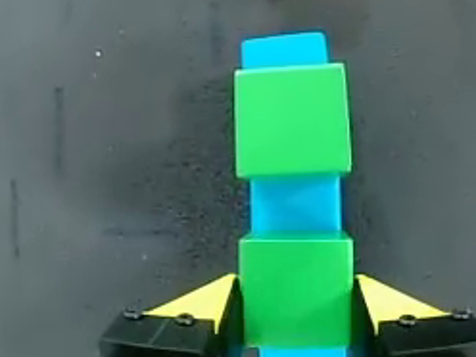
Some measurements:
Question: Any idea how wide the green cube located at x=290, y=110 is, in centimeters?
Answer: About 3 centimeters

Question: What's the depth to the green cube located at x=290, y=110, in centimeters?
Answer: About 11 centimeters

